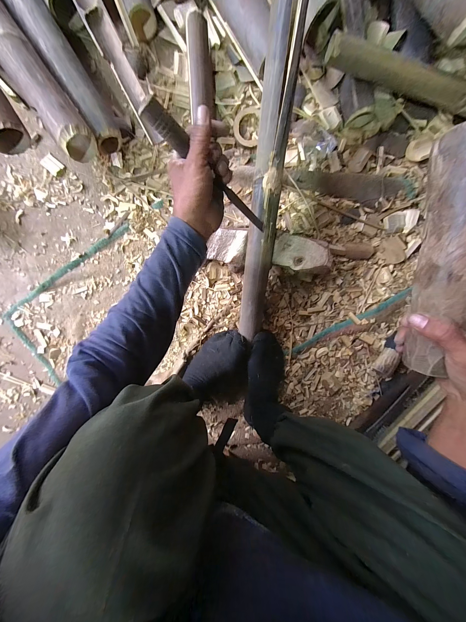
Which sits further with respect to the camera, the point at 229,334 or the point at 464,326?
the point at 229,334

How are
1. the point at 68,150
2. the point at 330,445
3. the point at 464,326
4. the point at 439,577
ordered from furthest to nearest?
1. the point at 68,150
2. the point at 330,445
3. the point at 464,326
4. the point at 439,577

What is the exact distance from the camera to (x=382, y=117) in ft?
1.553

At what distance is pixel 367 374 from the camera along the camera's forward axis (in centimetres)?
56.7

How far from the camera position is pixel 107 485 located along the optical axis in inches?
4.60

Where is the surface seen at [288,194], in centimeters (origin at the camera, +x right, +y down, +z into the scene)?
(12.7, -26.5, 50.0)

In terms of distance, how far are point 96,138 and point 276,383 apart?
62.6 centimetres

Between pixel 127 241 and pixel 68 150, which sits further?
pixel 127 241

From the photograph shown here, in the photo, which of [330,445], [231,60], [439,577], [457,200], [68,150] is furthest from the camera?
[231,60]

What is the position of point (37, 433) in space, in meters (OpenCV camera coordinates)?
(-0.152, 0.095, 0.170)

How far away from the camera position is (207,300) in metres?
0.533

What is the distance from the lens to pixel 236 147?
0.485 m

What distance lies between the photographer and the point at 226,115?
18.65 inches

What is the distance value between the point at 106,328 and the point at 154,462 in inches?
7.83

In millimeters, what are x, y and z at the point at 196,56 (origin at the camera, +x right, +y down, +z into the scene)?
(-70, -482, 415)

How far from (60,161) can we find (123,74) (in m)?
0.222

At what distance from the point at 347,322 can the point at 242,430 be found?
0.389m

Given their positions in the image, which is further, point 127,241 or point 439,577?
point 127,241

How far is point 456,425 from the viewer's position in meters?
0.260

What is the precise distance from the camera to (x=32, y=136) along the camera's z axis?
47.4 cm

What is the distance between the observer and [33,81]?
35.9 cm

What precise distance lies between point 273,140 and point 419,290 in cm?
32.3

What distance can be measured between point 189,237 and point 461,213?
0.942ft
